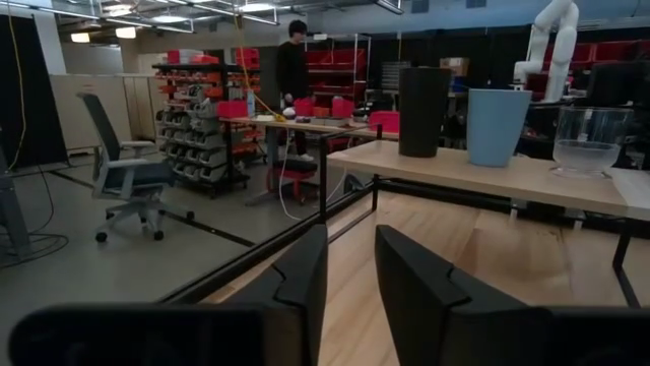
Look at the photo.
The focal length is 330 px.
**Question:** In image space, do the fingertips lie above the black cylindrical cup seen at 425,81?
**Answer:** no

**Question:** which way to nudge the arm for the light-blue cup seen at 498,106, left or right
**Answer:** right

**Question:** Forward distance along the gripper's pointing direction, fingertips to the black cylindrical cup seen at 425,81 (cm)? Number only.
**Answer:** 39.0

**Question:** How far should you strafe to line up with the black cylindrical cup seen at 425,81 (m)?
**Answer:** right: 0.126

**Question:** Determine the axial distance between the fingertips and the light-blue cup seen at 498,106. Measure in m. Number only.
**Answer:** 0.349

